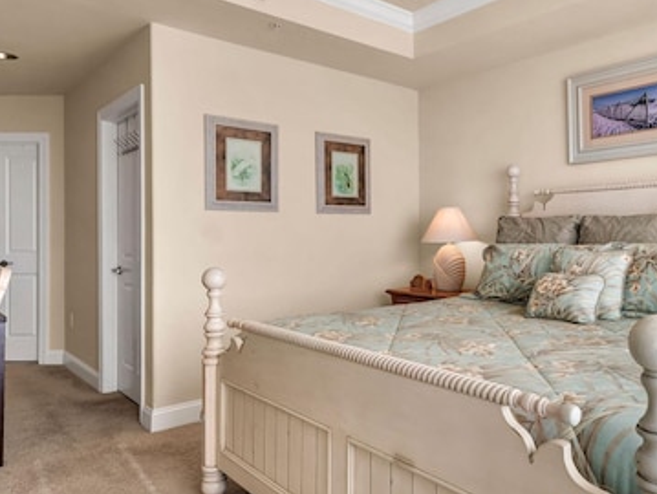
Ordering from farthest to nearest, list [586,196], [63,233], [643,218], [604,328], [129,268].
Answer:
[63,233], [129,268], [586,196], [643,218], [604,328]

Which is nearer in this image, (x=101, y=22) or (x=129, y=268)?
(x=101, y=22)

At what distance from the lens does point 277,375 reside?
6.68ft

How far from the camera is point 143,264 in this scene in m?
3.53

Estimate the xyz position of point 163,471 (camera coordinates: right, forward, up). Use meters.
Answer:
(-0.75, 2.84, -1.06)

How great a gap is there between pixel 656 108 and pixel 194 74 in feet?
8.99

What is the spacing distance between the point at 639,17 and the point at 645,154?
0.76 metres

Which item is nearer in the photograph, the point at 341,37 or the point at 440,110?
the point at 341,37

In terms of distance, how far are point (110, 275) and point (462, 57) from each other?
2948 millimetres

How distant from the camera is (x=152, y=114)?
3.40m

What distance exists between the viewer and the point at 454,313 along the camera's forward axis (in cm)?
246

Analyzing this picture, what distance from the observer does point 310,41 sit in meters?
3.49

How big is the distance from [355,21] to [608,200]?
6.29 feet

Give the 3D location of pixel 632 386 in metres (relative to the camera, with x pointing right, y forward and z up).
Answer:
(0.73, 1.23, -0.34)

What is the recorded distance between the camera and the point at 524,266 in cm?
267

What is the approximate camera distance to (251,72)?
3.73m

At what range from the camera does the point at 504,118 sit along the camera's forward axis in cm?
375

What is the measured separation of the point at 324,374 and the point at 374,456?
12.4 inches

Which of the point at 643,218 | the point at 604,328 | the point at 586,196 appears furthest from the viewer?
the point at 586,196

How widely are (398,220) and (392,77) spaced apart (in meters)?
1.12

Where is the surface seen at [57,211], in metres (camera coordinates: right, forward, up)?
(-2.33, 5.42, 0.33)

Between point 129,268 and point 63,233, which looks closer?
point 129,268

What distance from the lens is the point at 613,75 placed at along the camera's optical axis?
2997mm
